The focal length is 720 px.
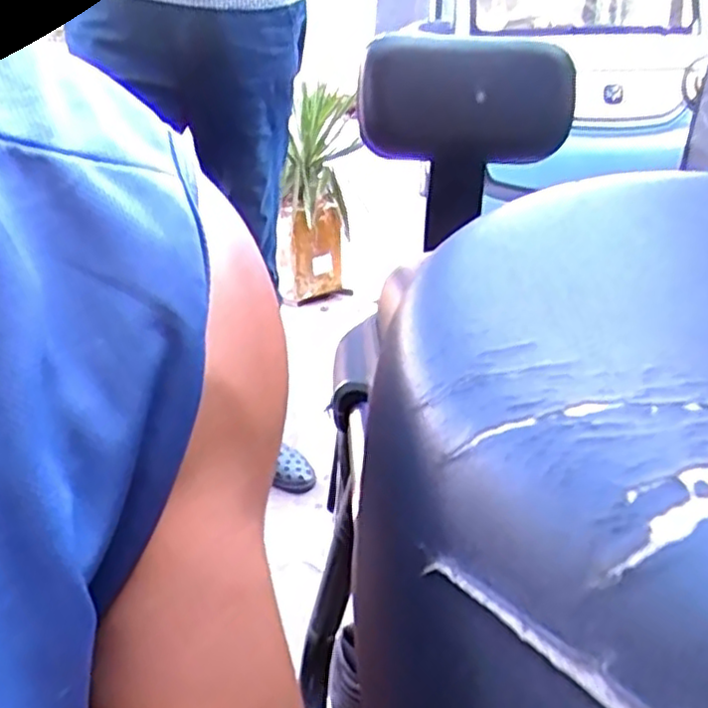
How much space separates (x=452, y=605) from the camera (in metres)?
0.112

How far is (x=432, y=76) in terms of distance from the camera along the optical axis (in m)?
0.555

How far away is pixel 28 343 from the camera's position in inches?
7.88

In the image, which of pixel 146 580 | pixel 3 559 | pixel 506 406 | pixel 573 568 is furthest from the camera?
pixel 146 580

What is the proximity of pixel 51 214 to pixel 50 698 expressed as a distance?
0.468ft

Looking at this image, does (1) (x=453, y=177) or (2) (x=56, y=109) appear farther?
(1) (x=453, y=177)

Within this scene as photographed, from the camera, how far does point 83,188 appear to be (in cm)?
21.6

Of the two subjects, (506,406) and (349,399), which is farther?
(349,399)

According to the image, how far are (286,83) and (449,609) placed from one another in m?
1.118

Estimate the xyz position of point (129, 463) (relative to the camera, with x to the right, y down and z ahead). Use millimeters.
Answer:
(-69, 34, 220)

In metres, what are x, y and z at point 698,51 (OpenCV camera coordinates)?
(1.063, -0.934, 2.212)

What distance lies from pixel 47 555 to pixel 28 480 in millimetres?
23

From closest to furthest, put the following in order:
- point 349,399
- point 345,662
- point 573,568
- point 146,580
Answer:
point 573,568 < point 146,580 < point 345,662 < point 349,399

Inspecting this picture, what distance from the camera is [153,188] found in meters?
0.225

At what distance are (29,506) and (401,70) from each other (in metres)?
0.455

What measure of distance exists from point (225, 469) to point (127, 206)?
9.7cm

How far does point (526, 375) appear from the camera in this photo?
0.449ft

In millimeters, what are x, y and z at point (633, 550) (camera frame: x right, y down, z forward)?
(38, 27, 97)

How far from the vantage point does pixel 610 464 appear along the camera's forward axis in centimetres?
11.0

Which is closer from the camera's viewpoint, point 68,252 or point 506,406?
point 506,406

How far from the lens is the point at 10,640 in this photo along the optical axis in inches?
8.06

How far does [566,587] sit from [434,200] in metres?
0.545

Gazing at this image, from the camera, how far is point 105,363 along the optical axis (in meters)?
0.217
